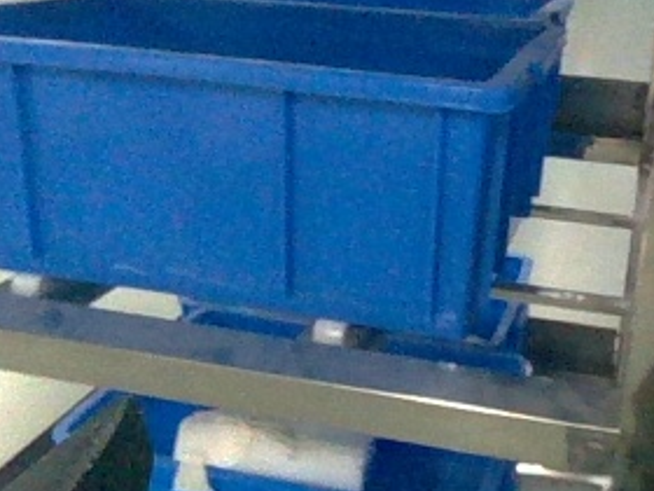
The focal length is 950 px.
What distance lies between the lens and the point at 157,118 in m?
0.618

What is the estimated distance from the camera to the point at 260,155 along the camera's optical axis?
0.601 meters

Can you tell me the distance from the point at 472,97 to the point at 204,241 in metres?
0.213

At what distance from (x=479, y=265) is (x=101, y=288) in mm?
301

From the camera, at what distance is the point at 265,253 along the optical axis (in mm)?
628

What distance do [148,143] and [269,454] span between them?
35.0 centimetres

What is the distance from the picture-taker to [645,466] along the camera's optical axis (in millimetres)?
524

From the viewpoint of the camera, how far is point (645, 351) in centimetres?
48.6

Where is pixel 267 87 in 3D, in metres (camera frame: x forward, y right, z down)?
(0.581, -0.035, -0.096)

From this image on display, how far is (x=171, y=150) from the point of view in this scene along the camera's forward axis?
2.047ft

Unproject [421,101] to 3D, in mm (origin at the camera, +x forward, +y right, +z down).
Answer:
(543, 55, -83)

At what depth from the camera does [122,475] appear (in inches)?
3.72

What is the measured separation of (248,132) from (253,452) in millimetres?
369

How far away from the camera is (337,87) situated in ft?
1.834

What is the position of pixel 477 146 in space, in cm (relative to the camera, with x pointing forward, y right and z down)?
(55.3, 8.9, -5.9)

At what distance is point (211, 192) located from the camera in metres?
0.625

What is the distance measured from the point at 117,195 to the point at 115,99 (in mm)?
66

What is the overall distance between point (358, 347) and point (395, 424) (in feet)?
0.227
